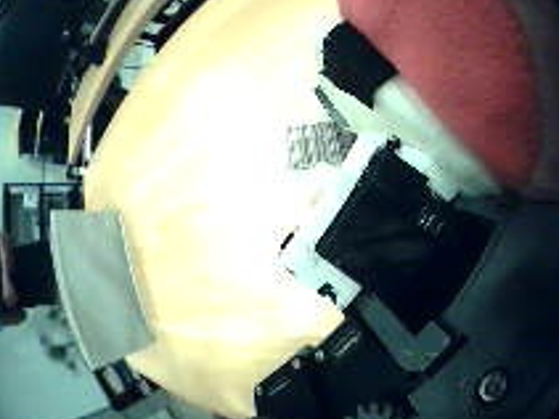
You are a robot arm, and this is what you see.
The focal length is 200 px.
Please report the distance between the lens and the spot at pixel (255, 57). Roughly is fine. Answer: It's 20 cm away.
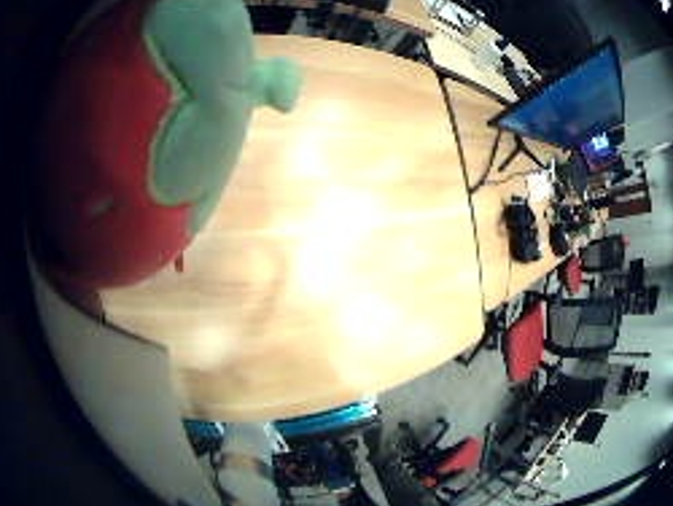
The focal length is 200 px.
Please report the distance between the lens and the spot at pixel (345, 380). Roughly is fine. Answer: It's 34 cm away.
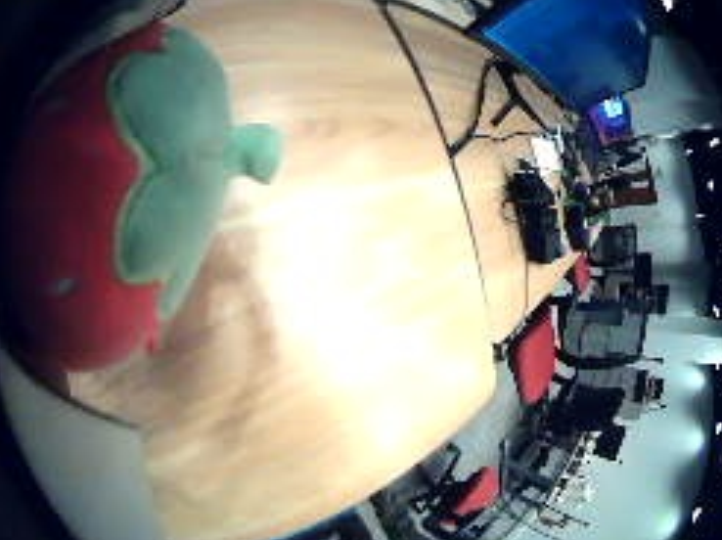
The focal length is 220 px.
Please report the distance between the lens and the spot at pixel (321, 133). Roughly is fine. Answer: It's 18 cm away.
